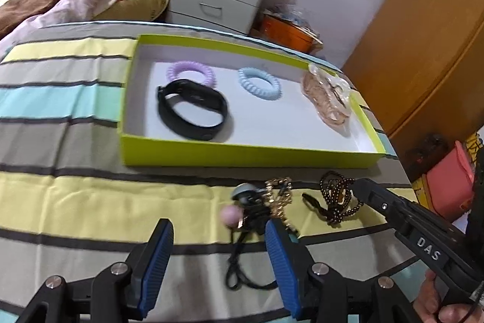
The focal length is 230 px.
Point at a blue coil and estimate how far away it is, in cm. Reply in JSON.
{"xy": [259, 81], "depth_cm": 27.1}
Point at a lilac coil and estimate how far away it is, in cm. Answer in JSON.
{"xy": [190, 72], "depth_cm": 24.2}
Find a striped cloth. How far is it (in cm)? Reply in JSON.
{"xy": [52, 190], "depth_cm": 13.4}
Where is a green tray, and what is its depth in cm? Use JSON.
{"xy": [252, 155], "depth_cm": 17.3}
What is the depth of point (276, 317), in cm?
13.0
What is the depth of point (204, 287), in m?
0.13
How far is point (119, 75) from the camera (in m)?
0.21
